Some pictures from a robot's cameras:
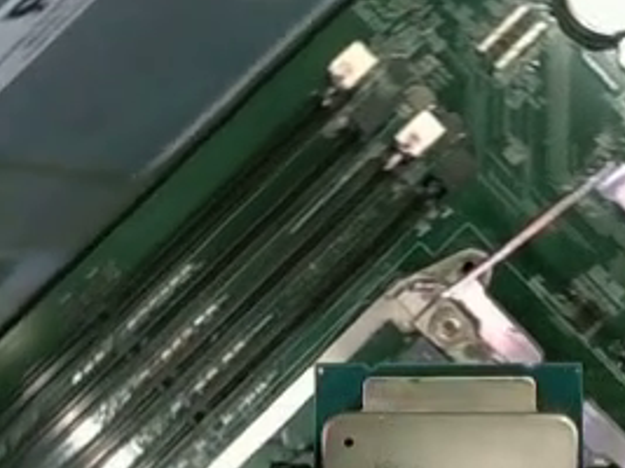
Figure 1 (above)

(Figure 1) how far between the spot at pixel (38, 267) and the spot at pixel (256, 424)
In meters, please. 0.06 metres
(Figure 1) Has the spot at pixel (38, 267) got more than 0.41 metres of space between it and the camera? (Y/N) N
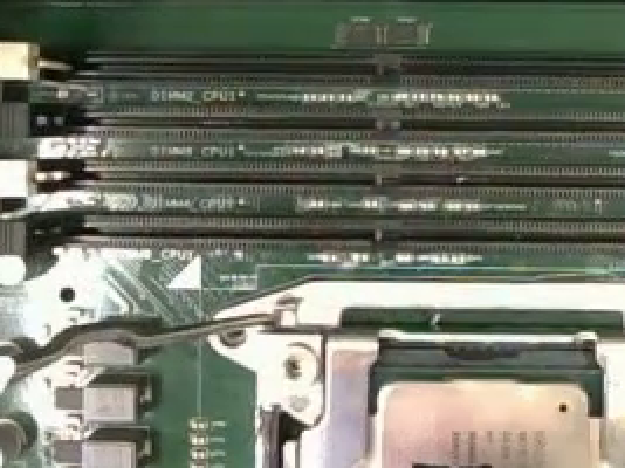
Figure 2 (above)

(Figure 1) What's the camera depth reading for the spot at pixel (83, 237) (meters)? 0.21 metres
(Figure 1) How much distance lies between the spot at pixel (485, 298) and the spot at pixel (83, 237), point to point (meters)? 0.09 metres
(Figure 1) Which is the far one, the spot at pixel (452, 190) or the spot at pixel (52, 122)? the spot at pixel (452, 190)
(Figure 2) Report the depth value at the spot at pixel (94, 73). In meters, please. 0.18 metres
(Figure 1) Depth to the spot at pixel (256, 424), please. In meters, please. 0.21 metres
